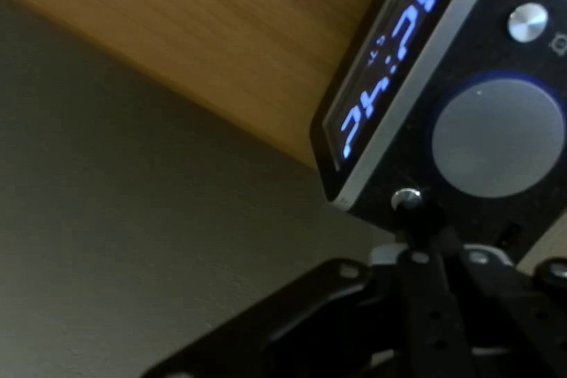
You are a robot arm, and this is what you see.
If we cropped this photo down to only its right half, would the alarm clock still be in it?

Yes.

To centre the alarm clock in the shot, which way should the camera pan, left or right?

Right.

